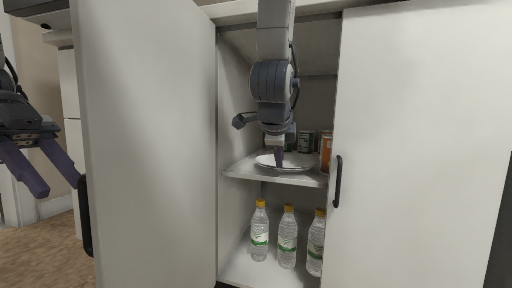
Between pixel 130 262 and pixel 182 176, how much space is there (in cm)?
15.5

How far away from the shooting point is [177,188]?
36.4cm

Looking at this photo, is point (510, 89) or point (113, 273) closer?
point (113, 273)

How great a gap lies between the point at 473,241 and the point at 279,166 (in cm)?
41.9

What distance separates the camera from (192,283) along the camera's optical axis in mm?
439

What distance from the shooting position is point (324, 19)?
1.362 feet

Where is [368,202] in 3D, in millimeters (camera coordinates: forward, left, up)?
(419, -256, -133)

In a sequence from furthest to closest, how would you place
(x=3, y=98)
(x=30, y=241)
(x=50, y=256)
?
(x=30, y=241)
(x=50, y=256)
(x=3, y=98)

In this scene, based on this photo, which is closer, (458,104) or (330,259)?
(458,104)

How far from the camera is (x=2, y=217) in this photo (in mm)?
1067

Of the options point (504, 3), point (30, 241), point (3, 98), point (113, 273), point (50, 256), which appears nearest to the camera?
point (113, 273)

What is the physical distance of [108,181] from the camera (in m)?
0.23

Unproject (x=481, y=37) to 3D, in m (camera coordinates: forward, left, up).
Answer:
(0.334, -0.408, 0.193)

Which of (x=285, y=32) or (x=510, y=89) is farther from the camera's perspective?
(x=510, y=89)

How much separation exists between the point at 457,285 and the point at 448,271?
3.3cm

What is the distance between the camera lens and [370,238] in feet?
1.40

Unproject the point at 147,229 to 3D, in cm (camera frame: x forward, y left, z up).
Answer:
(29.7, 17.5, -13.8)

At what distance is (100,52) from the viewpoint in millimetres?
214

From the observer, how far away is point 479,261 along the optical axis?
0.37 m

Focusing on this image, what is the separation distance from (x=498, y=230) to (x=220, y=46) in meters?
0.77

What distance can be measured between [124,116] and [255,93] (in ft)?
0.62

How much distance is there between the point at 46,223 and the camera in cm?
102.1

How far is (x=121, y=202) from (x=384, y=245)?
1.732 ft
